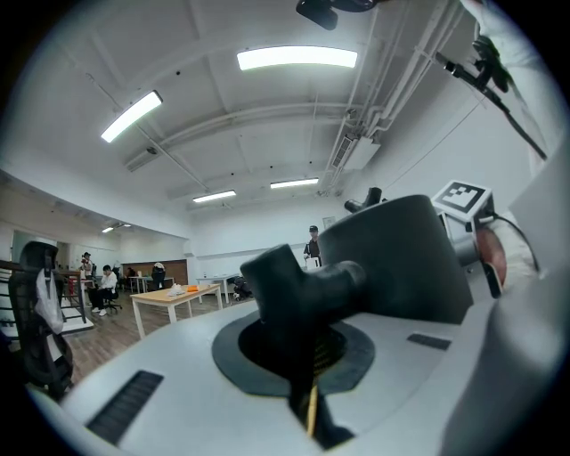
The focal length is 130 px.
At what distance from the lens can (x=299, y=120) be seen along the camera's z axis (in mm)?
2072

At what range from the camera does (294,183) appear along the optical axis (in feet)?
10.875

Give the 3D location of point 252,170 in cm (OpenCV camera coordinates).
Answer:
(-92.8, -160.9, 348.6)

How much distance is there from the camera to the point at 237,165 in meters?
3.200

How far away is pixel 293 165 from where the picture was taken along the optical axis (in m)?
3.510

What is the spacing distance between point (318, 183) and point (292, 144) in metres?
1.738

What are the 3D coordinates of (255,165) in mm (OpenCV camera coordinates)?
(-817, -1681, 3313)

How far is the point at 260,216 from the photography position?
4.676m

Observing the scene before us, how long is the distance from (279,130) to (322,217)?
3157mm

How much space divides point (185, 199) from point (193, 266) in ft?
7.981

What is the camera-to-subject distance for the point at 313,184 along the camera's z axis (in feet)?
14.049

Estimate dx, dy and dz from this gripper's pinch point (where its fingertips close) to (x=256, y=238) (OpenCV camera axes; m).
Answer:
(-1.001, 0.280, 4.399)

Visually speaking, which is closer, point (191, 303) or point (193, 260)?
point (191, 303)

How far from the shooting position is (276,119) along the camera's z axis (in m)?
2.079

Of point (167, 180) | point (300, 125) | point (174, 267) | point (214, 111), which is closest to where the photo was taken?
point (214, 111)

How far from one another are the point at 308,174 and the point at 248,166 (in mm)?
1743

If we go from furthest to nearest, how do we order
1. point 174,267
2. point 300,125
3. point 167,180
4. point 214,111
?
point 174,267 > point 167,180 > point 300,125 > point 214,111

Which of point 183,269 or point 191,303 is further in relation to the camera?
point 183,269

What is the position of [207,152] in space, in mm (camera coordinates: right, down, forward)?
(-1796, -1748, 2594)

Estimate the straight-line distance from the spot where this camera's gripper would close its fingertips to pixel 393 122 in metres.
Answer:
3.527

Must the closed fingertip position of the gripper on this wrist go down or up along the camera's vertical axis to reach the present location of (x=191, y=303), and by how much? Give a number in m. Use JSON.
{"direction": "down", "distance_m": 2.123}

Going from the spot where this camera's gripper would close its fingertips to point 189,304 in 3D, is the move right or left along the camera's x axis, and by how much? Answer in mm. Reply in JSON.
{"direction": "left", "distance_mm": 1840}

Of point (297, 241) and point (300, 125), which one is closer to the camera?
point (300, 125)

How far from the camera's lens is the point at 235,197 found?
4421 millimetres

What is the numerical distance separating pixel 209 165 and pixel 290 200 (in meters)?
2.870

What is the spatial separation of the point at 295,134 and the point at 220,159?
1.877 metres

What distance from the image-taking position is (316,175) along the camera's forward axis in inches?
151.39
